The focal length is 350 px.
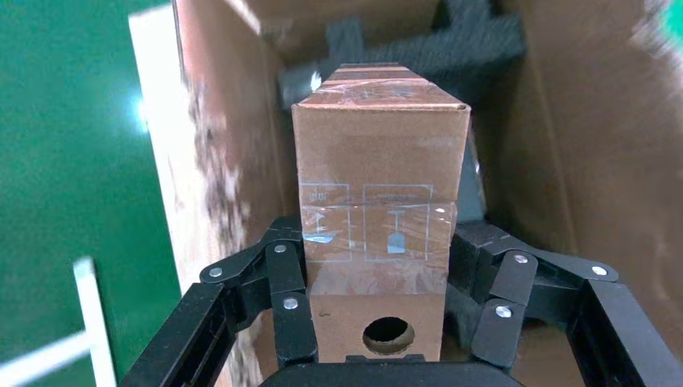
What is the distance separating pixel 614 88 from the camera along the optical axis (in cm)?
25.5

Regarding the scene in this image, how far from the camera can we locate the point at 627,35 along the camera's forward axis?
237mm

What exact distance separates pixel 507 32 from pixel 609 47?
120 millimetres

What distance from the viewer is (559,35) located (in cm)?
29.9

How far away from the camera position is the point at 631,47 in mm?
235

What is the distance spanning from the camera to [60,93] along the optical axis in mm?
494

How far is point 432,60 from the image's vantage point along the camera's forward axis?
363 mm

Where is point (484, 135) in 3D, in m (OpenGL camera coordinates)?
(0.193, 0.084, -0.476)

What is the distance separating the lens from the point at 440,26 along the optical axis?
1.302 ft

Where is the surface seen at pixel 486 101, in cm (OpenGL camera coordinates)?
(18.8, 12.5, -45.4)

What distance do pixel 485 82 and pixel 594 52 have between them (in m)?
0.143

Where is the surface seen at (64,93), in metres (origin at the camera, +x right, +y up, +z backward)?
(-0.396, 0.149, -0.494)

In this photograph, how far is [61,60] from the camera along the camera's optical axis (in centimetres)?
49.2

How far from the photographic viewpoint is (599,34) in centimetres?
25.8
